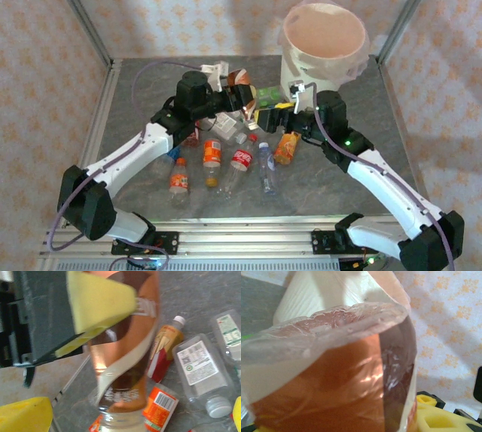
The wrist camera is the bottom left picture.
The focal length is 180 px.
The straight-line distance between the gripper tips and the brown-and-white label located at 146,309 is 6.4cm.
